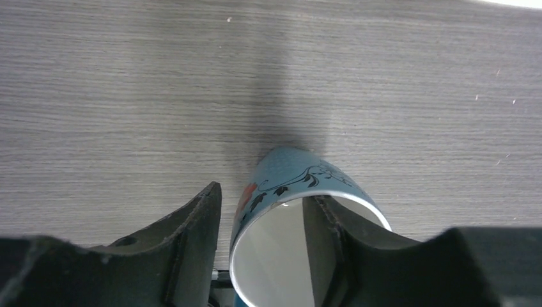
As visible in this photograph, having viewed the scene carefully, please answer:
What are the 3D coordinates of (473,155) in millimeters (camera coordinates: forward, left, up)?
(243, -181, -1)

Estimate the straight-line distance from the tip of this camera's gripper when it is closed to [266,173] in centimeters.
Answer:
2.0

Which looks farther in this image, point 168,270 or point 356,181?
point 356,181

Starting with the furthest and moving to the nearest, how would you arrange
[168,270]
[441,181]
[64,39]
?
[441,181], [64,39], [168,270]

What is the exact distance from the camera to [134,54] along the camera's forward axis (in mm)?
187

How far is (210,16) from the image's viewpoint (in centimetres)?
18.4

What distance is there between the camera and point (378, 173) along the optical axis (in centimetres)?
24.1

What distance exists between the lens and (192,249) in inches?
3.26

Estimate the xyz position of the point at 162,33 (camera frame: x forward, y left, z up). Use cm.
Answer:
(18.5, 7.3, 8.1)

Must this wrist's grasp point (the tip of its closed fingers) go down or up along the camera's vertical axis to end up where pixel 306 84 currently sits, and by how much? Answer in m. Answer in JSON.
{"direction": "up", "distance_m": 0.071}

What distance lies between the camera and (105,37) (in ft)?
0.598

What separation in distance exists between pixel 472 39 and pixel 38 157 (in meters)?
0.340

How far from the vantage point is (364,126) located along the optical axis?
22.3cm

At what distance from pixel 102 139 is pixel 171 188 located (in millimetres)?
63

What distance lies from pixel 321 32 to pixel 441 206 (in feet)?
0.647

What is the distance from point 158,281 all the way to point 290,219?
16.4cm

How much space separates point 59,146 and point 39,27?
0.081m

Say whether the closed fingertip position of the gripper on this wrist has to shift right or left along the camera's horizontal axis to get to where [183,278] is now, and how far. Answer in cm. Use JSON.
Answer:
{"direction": "left", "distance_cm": 2.1}

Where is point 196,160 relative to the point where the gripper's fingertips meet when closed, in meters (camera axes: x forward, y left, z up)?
(0.071, 0.056, 0.013)

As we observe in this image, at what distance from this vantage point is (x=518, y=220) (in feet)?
0.906

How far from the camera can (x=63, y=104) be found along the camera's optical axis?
0.639ft

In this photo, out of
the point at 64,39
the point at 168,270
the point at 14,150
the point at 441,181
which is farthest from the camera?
the point at 441,181

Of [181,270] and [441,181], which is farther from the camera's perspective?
[441,181]

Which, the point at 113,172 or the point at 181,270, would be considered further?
the point at 113,172

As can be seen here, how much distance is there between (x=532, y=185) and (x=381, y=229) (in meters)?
0.280

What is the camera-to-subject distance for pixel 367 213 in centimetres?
13.3

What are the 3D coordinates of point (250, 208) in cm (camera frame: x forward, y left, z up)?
(13.8, 1.0, -2.7)
